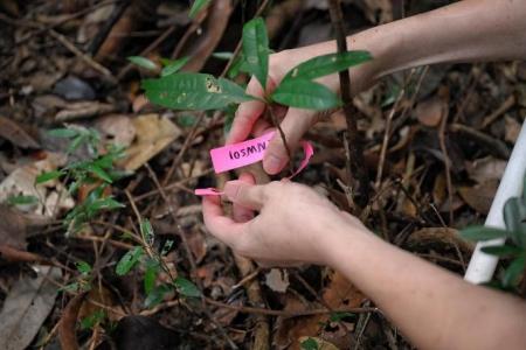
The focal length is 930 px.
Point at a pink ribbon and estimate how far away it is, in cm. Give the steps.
Position in the image: (247, 158)
Edges: (195, 189), (309, 142)
Span in pixels = √((309 − 195)² + (189 − 142)²) = 123 px
Physical span ≈ 10.2 cm
Depth = focal length × physical span / span in pixels = 930 × 10.2 / 123 = 77.1 cm
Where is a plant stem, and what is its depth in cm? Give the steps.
Position in the image: (282, 134)
Edges: (268, 103), (292, 173)
Span in pixels = √((292 − 268)² + (173 − 103)²) = 74 px
Physical span ≈ 5.5 cm
Depth = focal length × physical span / span in pixels = 930 × 5.5 / 74 = 69.1 cm
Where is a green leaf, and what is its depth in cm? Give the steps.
Position in the image: (193, 91)
Edges: (143, 88), (253, 98)
Span in pixels = √((253 − 143)² + (98 − 88)²) = 110 px
Physical span ≈ 8.4 cm
Depth = focal length × physical span / span in pixels = 930 × 8.4 / 110 = 71.0 cm
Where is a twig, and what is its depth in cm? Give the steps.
Position in the image: (289, 314)
Edges: (207, 302), (378, 312)
Span in pixels = √((378 − 207)² + (312 − 302)²) = 171 px
Physical span ≈ 15.8 cm
Depth = focal length × physical span / span in pixels = 930 × 15.8 / 171 = 85.9 cm
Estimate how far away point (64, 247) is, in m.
0.959
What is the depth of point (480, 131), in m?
1.056
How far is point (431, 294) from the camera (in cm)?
60.3
